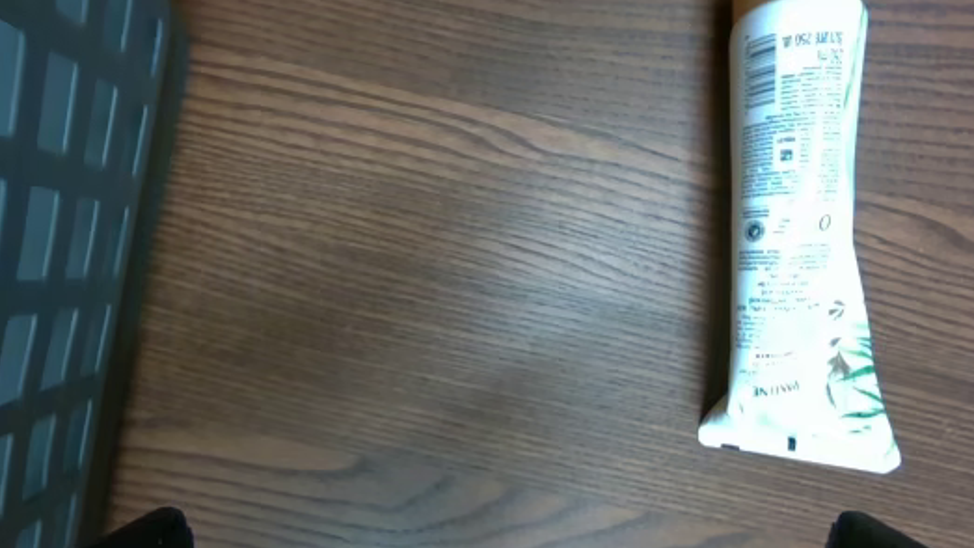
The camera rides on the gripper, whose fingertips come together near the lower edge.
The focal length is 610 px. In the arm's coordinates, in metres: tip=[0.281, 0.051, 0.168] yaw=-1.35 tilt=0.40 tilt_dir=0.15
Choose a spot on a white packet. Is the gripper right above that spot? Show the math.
White packet: pixel (799, 411)
Where the gripper would land: (486, 383)
Error right in the image ≈ 0.123 m
Error up in the image ≈ -0.004 m
Image right, in the arm's axes = (cos(yaw), sin(yaw)) = (cos(-1.35), sin(-1.35)) = (0.219, -0.976)
Image up, in the arm's axes = (-sin(yaw), cos(yaw)) = (0.976, 0.219)
Move = error right × image right + error up × image up = 0.123 × (0.219, -0.976) + (-0.004) × (0.976, 0.219) = (0.023, -0.121) m
Goal = tip + move = (0.281, 0.051) + (0.023, -0.121) = (0.304, -0.070) m
Distance to move = √(0.023² + (-0.121)²) = 0.123 m
Lined up (within 0.02 m)? 0.123 ≥ 0.02, so no
